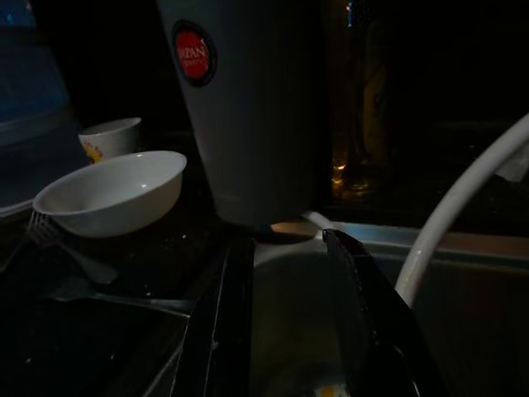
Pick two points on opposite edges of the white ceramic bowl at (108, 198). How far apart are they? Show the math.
Real size ≈ 12.2 cm
Opposite edges: (52, 216), (181, 176)
Size in the image = sqrt((181 - 52)^2 + (216 - 176)^2) = 135 px
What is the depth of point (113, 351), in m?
0.206
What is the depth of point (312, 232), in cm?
33.0
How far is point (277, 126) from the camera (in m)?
0.279
